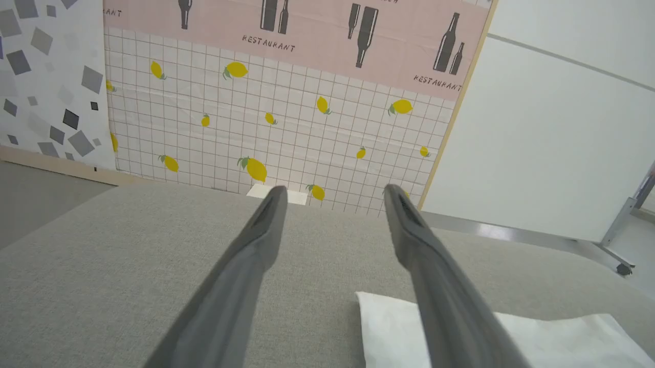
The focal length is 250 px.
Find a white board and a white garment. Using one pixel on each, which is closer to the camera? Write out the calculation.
White board: pixel (549, 152), depth ≈ 113.7 cm
White garment: pixel (585, 341), depth ≈ 28.4 cm
Compare the depths: 28.4 < 113.7
Answer: white garment
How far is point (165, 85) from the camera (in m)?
0.907
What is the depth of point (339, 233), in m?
0.425
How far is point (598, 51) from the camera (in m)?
0.972
